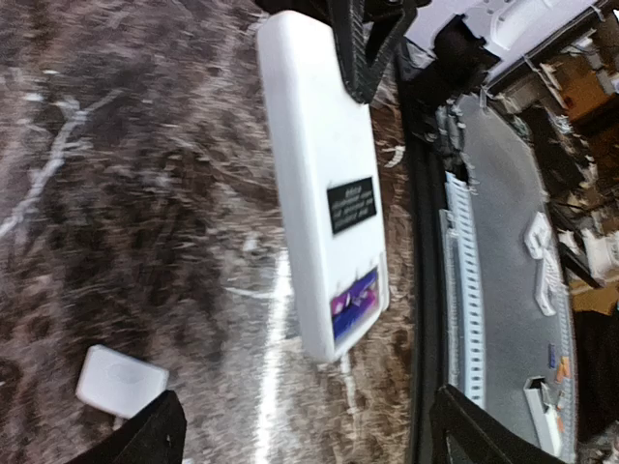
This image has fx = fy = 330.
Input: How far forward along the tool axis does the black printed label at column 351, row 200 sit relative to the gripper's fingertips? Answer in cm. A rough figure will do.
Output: 5 cm.
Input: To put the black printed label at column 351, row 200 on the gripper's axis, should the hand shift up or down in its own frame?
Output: Up.
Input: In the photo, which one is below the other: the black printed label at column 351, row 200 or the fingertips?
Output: The fingertips.
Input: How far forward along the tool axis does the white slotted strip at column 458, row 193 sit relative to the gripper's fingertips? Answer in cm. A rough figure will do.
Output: 34 cm.
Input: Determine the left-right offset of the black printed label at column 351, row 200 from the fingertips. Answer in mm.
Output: 15 mm right.
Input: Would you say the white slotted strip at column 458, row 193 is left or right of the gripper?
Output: Right.
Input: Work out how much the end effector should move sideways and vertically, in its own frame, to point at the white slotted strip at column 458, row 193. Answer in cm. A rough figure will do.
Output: 21 cm right; 3 cm down.
